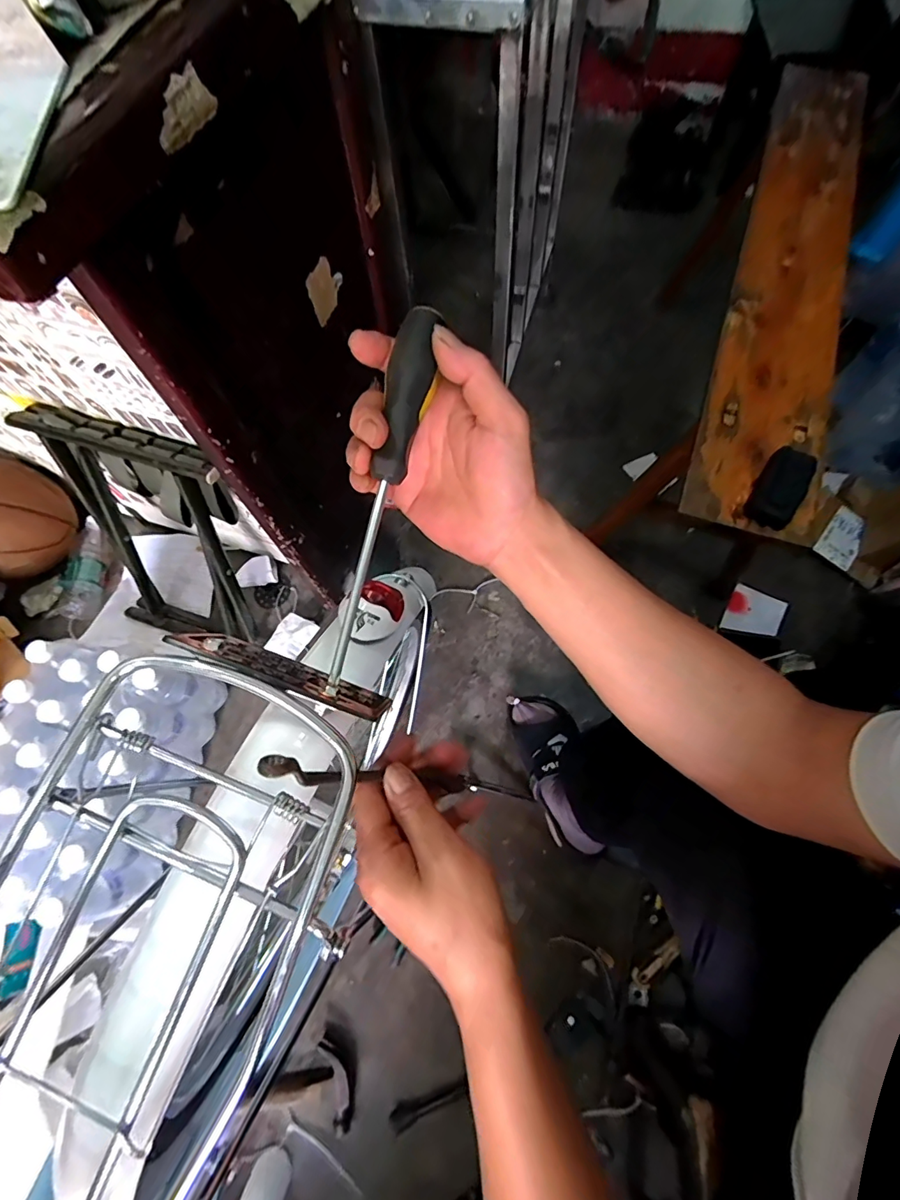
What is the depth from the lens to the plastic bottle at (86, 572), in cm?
99.0
